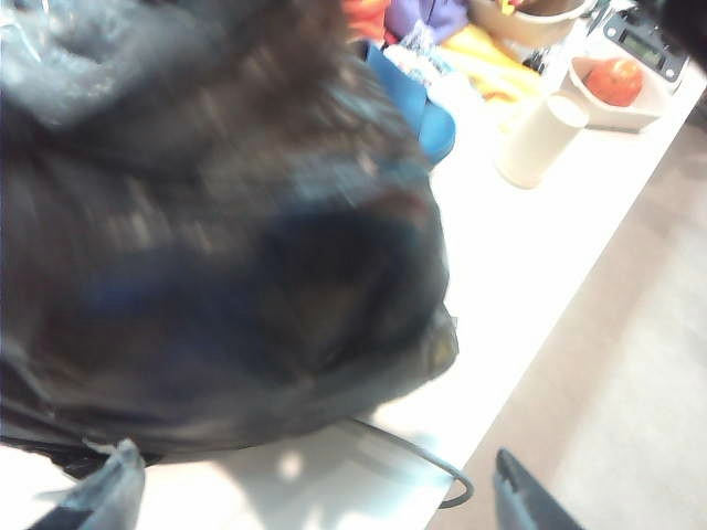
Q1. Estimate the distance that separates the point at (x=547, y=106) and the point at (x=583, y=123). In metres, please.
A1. 0.045 m.

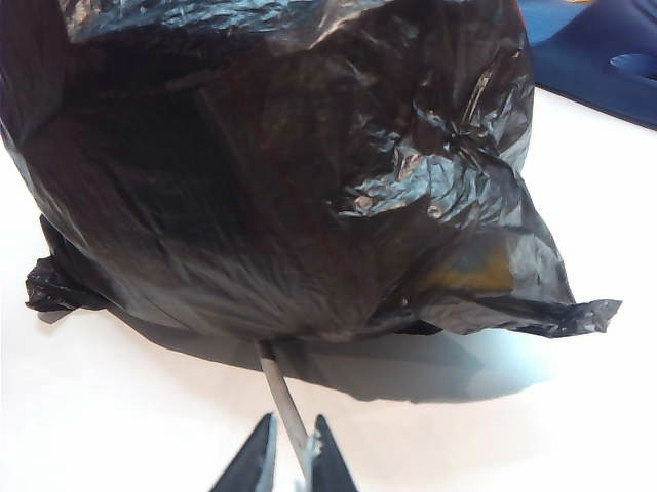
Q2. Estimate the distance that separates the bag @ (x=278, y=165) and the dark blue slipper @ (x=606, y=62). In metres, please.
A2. 0.284 m.

